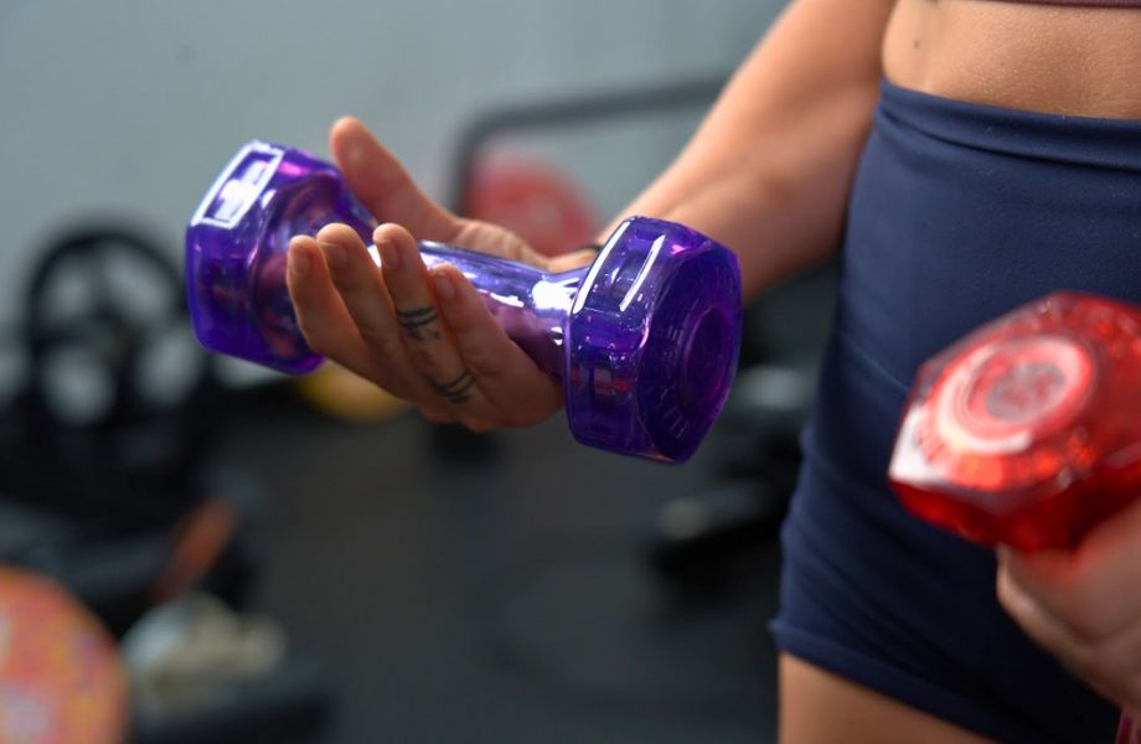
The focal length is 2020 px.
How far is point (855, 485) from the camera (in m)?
0.681
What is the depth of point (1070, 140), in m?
0.598
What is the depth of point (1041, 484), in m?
0.479
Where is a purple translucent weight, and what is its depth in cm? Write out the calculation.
Pixel: (566, 320)
Endpoints: (186, 231), (733, 357)
Size in the image = √((733 - 186)² + (357 - 231)²) = 561 px
Physical size ≈ 17.0 cm
Distance from the camera = focal length × physical size / size in the image = 2020 × 17.0 / 561 = 61.2 cm
